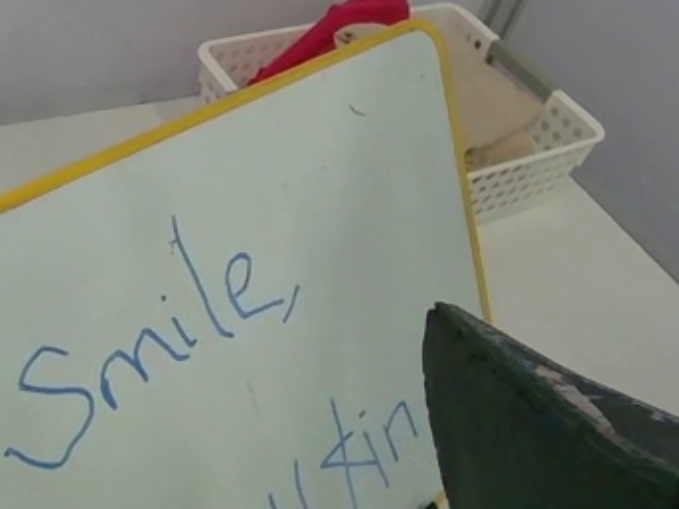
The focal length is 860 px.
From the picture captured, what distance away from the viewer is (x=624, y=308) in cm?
73.9

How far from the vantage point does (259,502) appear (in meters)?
0.42

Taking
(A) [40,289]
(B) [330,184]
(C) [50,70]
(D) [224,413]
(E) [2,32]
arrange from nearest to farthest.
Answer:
(A) [40,289] < (D) [224,413] < (B) [330,184] < (E) [2,32] < (C) [50,70]

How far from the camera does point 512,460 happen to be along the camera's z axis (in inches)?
4.51

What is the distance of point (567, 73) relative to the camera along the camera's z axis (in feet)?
2.97

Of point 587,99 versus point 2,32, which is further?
point 587,99

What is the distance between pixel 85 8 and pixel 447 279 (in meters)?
0.37

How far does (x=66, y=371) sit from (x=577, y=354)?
45.9 cm

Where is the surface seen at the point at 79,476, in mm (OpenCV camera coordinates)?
(-106, 91, 337)

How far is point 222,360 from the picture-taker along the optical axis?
388 millimetres

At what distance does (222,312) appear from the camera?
38.5 cm

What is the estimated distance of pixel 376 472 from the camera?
1.587 ft

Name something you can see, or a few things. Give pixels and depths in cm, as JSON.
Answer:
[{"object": "whiteboard", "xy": [318, 180], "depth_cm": 42.4}]

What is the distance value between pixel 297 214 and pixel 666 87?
53.0 cm

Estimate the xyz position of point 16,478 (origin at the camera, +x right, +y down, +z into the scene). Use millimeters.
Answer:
(-124, 87, 315)

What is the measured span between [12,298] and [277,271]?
0.454 feet

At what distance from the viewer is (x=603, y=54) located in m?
0.87

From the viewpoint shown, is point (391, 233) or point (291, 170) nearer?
point (291, 170)
